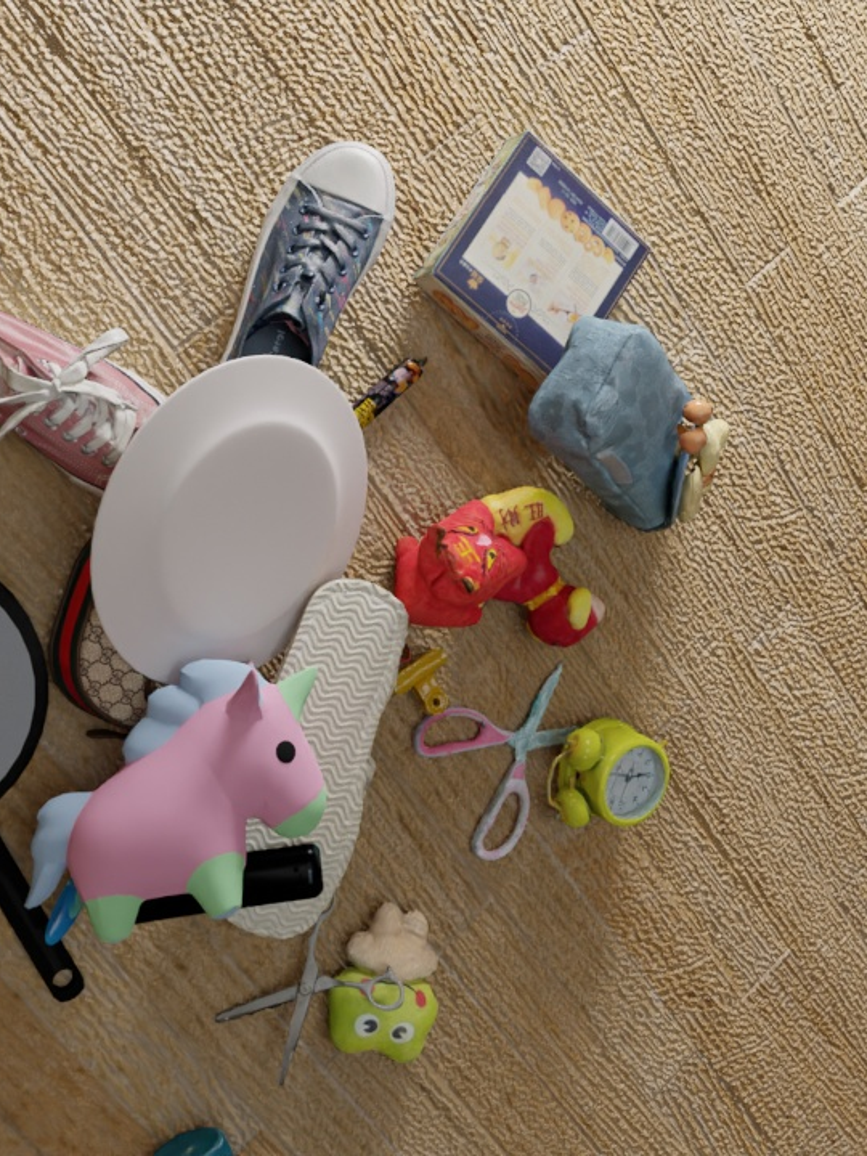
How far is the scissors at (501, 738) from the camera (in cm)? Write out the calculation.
Edge pixels: (413, 736), (561, 677)
Actual size parallel to the image plane ≈ 12.9 cm
Size in the image = √((561 − 413)² + (736 − 677)²) = 159 px
Focal length ≈ 1470 px
Depth = focal length × actual size ÷ size in the image = 1470 × 12.9 ÷ 159 = 119.3 cm
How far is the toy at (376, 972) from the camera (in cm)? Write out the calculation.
Edge pixels: (390, 902), (391, 1059)
Actual size parallel to the image plane ≈ 12.2 cm
Size in the image = √((391 − 390)² + (1059 − 902)²) = 157 px
Depth = focal length × actual size ÷ size in the image = 1470 × 12.2 ÷ 157 = 114.2 cm
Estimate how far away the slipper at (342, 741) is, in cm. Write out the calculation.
Edge pixels: (361, 579), (272, 938)
Actual size parallel to the image plane ≈ 27.5 cm
Size in the image = √((361 − 272)² + (938 − 579)²) = 370 px
Depth = focal length × actual size ÷ size in the image = 1470 × 27.5 ÷ 370 = 109.3 cm
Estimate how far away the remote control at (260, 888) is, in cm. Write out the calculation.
Edge pixels: (141, 904), (322, 878)
Actual size parallel to the image plane ≈ 13.1 cm
Size in the image = √((322 − 141)² + (904 − 878)²) = 183 px
Depth = focal length × actual size ÷ size in the image = 1470 × 13.1 ÷ 183 = 105.2 cm
